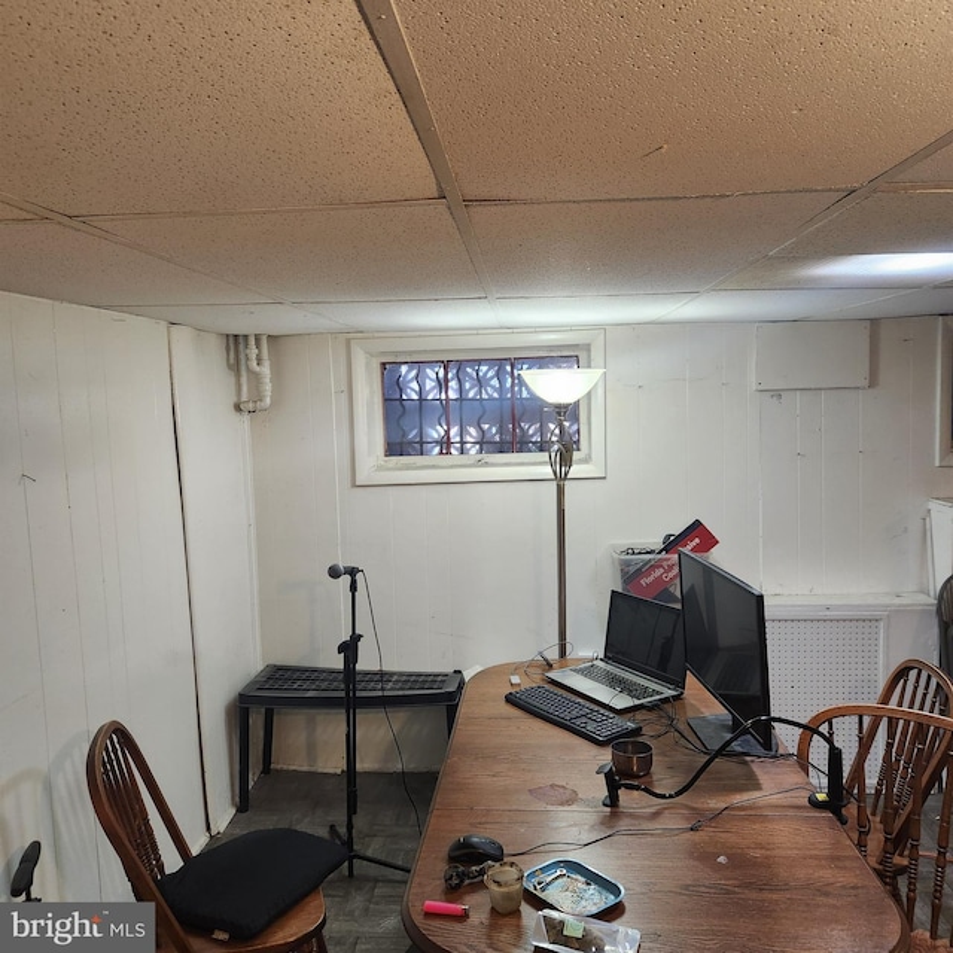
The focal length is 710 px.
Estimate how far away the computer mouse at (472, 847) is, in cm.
152.2
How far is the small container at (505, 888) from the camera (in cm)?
136.7
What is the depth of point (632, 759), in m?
1.846
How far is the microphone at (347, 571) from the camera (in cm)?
292.2
